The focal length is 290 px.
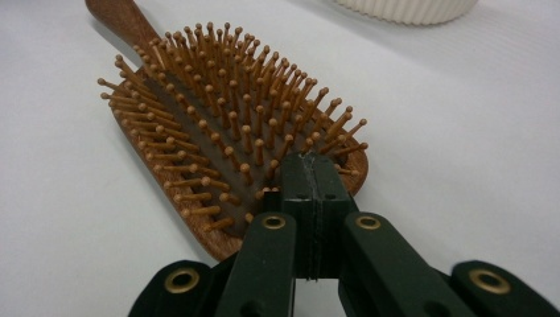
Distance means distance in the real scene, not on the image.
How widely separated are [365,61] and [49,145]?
192 millimetres

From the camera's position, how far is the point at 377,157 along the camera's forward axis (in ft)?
0.481

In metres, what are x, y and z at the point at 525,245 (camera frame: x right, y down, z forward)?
(0.104, 0.037, 0.121)

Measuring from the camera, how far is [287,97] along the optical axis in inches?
5.29

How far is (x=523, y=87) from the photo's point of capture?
0.181 m

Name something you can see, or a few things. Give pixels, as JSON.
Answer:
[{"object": "hairbrush", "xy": [218, 132]}]

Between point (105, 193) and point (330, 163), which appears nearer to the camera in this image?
point (330, 163)

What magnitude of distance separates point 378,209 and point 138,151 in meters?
0.110

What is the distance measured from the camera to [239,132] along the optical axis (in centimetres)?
12.4

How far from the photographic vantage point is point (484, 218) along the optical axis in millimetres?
128

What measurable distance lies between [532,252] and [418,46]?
148 mm

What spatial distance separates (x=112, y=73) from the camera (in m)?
0.182

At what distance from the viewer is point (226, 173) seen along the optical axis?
0.360ft

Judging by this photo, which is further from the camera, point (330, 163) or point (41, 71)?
point (41, 71)

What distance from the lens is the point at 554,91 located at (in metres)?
0.179

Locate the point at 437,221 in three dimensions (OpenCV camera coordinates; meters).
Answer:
(0.070, 0.028, 0.126)

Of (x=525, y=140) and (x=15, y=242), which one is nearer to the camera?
(x=15, y=242)

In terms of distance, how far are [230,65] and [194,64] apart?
23mm
